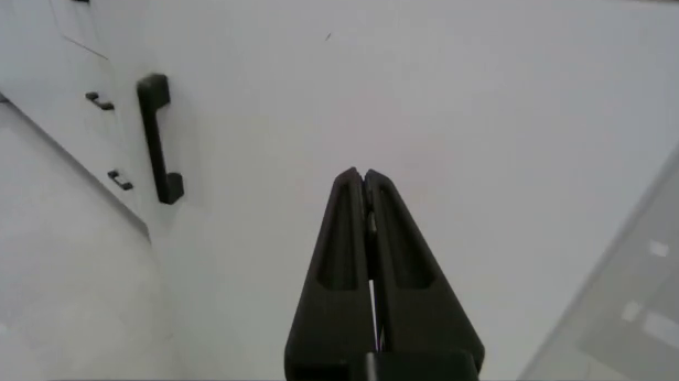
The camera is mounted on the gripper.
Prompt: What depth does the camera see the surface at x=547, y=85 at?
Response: 0.271 meters

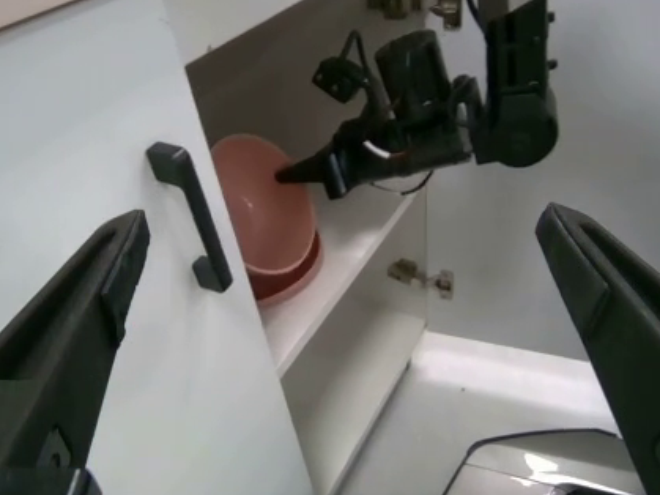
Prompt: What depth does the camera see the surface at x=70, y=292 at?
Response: 0.095 meters

